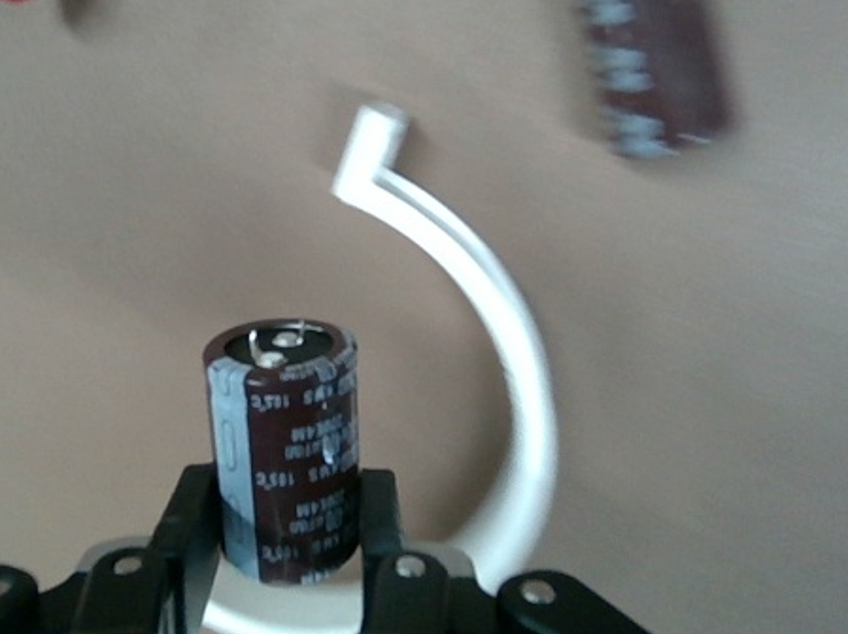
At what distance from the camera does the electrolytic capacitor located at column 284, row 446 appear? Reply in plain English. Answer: Around 13.7 centimeters.
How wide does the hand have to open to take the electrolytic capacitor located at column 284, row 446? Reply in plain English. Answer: Somewhere near 2.9 centimeters.
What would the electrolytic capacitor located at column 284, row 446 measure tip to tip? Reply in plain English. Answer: 5.3 centimeters.
